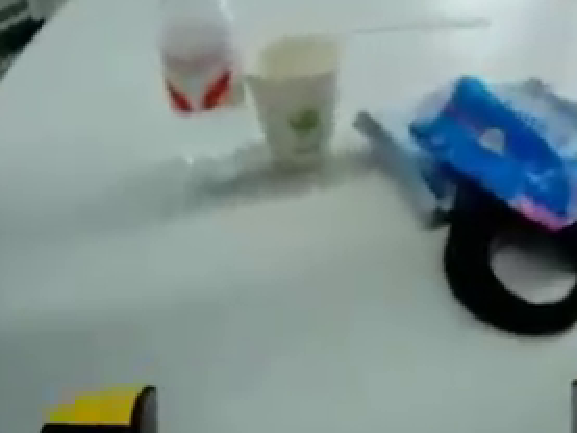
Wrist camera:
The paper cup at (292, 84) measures 2.2 inches across.
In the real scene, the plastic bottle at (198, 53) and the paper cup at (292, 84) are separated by 2.6 inches, point to point.
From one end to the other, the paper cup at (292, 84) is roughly 3.9 inches.
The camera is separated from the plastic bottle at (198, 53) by 10.0 inches.
